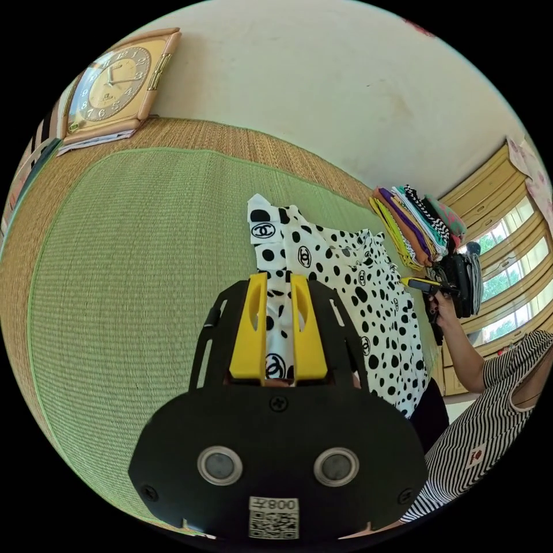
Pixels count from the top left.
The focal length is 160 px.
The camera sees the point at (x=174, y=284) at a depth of 6.3 inches.
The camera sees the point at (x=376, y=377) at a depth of 9.3 inches.
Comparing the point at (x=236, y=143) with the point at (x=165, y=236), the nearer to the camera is the point at (x=165, y=236).
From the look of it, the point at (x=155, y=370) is 4.7 inches from the camera.
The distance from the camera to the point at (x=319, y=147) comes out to 19.0 inches.
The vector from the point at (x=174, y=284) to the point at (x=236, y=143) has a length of 15.4 inches.
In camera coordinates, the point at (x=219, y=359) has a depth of 2.6 inches.
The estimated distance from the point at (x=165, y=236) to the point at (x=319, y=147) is 25.0 inches.
